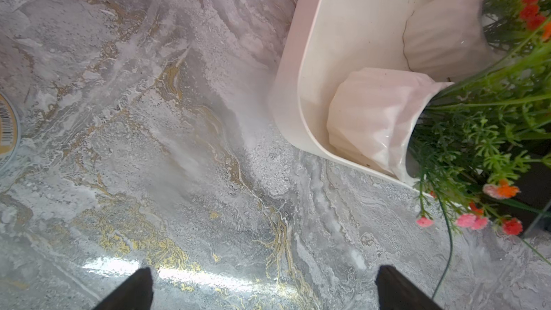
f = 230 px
- Compute the distance from the fingertips to the potted gypsophila near (465, 29). In centimeters, please. Round it. Answer in JSON.
- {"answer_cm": 30}
